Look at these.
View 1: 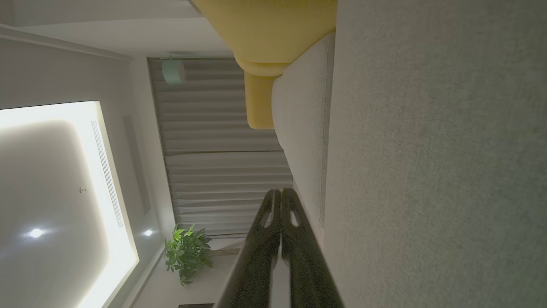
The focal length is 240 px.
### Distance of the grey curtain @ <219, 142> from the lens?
3.96 m

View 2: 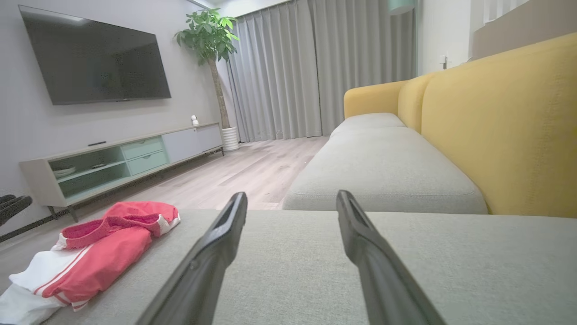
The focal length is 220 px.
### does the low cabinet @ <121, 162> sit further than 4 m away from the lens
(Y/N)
N

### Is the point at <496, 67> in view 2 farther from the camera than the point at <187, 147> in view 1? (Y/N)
N

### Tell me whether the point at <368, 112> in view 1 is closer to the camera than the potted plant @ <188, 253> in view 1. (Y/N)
Y

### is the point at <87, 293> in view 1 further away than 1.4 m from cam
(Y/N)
Y

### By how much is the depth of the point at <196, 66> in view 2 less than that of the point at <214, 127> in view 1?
0.61 m

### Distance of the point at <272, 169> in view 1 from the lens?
4.09 m

